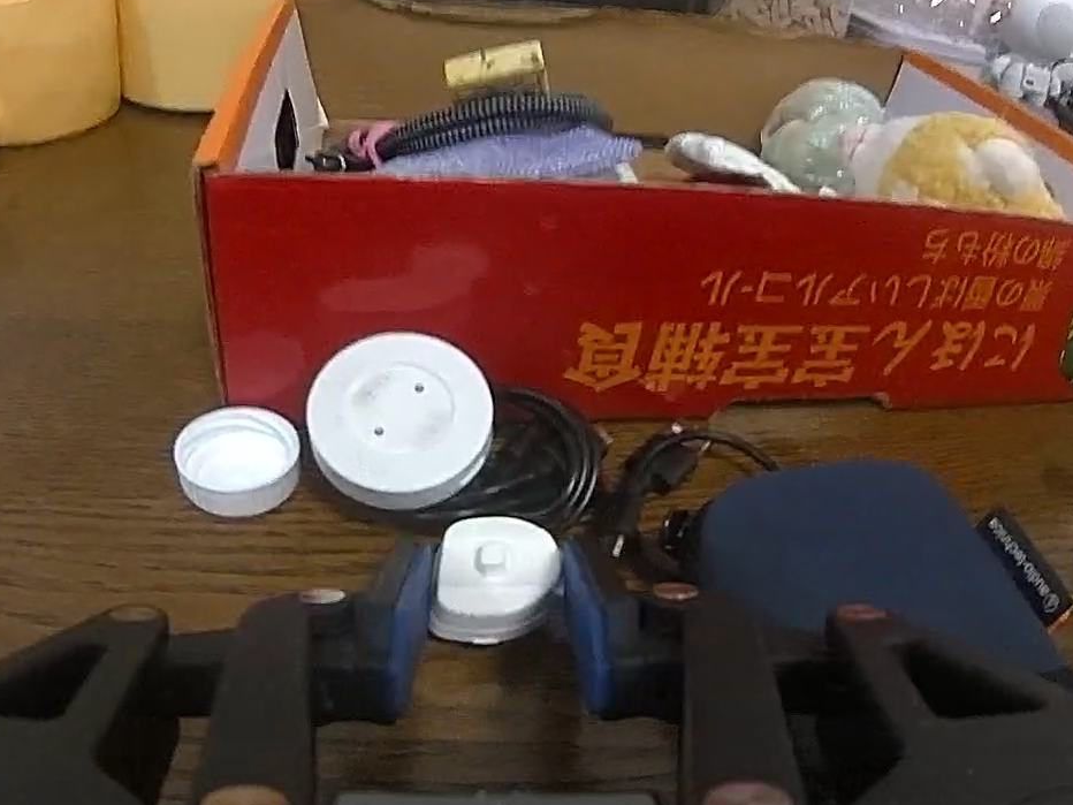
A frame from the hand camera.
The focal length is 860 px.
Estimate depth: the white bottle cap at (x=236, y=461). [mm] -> 192mm
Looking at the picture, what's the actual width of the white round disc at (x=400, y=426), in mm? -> 41mm
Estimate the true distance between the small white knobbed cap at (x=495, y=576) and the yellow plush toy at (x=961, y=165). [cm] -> 21.1cm
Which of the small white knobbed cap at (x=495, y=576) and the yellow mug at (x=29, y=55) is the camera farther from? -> The yellow mug
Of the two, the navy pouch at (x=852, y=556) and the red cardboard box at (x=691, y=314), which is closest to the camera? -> The navy pouch
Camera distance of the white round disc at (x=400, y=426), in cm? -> 18.3cm
